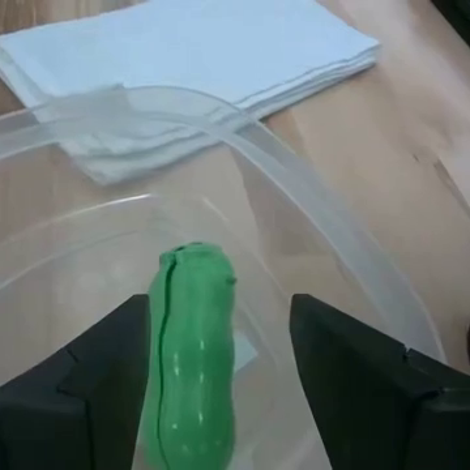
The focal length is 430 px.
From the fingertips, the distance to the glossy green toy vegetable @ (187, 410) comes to 0.034 m.
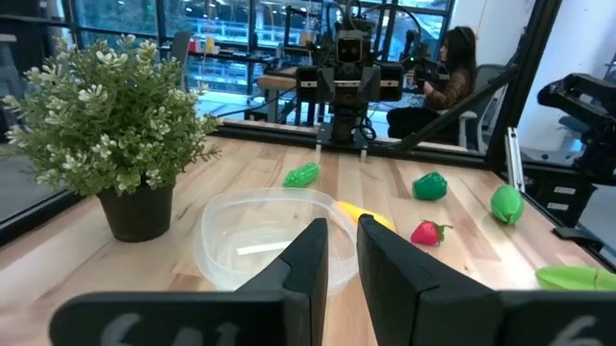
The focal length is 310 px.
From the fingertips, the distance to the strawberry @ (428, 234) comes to 0.352 m.
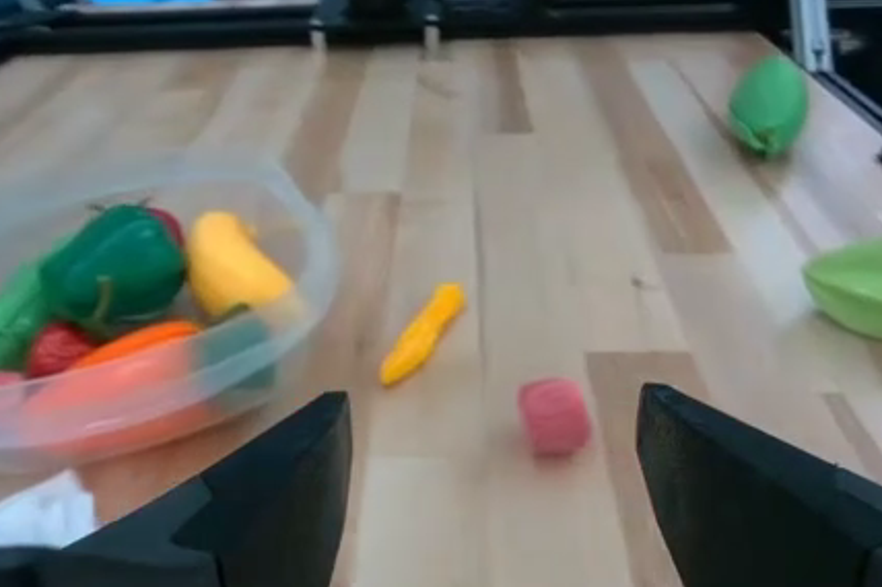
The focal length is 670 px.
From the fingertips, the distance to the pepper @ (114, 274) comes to 0.218 m.
